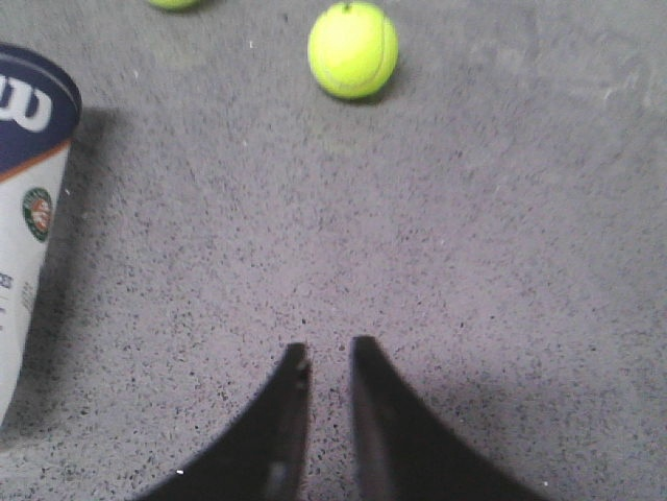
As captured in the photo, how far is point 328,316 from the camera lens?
30.4cm

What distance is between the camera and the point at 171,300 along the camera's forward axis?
0.990ft

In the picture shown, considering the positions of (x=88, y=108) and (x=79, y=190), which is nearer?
(x=79, y=190)

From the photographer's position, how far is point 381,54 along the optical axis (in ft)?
1.20

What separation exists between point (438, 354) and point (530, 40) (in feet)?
1.02

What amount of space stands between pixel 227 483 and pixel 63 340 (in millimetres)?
260

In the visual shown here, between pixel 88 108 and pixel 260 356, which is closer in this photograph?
pixel 260 356

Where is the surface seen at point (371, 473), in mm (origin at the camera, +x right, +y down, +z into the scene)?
(7, 41, 90)

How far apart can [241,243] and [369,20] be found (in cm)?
18.0

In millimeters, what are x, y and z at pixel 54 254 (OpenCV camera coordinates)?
(-166, 9, 312)

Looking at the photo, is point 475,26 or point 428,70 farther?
point 475,26

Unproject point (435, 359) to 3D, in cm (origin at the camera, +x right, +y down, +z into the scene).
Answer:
(6.0, 6.9, 29.5)

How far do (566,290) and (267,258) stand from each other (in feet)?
0.62

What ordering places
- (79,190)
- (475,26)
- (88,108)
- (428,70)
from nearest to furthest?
(79,190) < (88,108) < (428,70) < (475,26)

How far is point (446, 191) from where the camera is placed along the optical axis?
36.1 cm

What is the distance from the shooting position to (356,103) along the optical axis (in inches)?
15.75

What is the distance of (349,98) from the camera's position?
403mm

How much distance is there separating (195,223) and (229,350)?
0.291 ft

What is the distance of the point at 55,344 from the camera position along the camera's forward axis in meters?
0.28

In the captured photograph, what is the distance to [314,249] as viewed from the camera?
0.33 metres

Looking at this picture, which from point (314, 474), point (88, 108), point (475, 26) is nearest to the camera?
point (314, 474)

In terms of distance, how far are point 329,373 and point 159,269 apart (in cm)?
12.0

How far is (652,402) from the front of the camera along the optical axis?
29.1 cm
